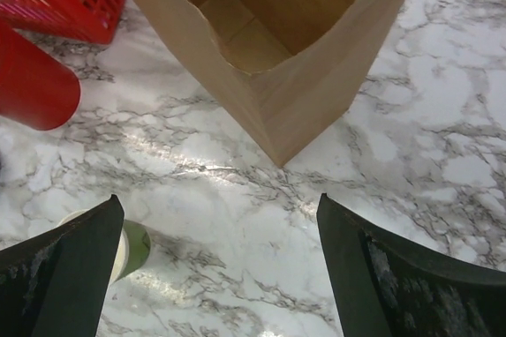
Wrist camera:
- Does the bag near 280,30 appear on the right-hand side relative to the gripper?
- yes
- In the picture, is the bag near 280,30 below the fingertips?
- no
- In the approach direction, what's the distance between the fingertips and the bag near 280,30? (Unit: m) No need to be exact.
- 0.33 m
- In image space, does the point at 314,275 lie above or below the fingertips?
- below
